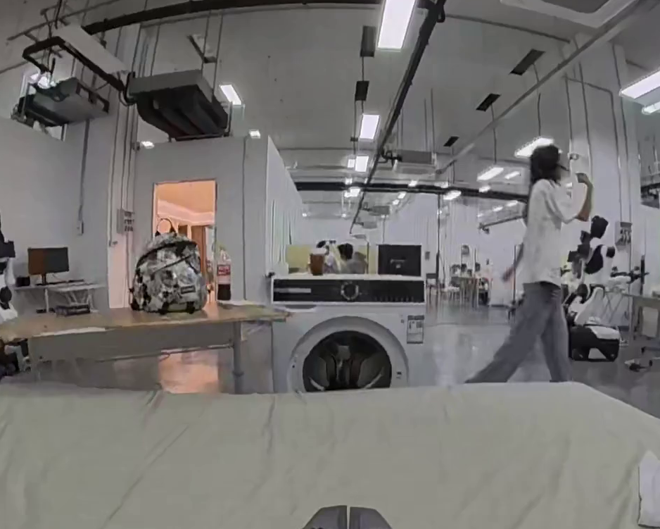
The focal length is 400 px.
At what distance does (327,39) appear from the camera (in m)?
6.700

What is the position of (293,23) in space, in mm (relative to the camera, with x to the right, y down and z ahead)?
(-635, -4121, 6113)

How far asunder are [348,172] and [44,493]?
836.5 centimetres

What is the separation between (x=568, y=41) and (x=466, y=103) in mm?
2691

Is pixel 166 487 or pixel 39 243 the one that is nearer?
pixel 166 487

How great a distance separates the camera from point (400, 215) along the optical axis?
8026 mm

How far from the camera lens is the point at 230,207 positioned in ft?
21.327

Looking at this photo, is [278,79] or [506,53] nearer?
[506,53]

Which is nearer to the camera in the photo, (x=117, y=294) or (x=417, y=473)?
(x=417, y=473)

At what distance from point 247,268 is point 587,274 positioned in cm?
496.3

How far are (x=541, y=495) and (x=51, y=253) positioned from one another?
20.243 feet

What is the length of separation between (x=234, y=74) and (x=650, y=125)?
27.422 ft

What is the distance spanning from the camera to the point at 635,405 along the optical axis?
2.269 metres

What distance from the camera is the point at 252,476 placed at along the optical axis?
52.9 centimetres

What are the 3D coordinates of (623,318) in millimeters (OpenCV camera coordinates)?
(4318, 616, 4823)

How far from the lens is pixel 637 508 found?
0.360 meters

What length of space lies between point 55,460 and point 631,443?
1041 mm

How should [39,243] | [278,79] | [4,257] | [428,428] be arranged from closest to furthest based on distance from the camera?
1. [428,428]
2. [4,257]
3. [39,243]
4. [278,79]

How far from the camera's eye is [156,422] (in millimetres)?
728

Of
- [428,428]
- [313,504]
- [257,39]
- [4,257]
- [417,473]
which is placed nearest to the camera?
[313,504]

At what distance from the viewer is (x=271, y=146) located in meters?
6.882

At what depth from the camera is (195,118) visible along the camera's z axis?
19.022 feet

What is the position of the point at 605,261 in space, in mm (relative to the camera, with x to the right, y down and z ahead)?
(2890, -140, 3592)
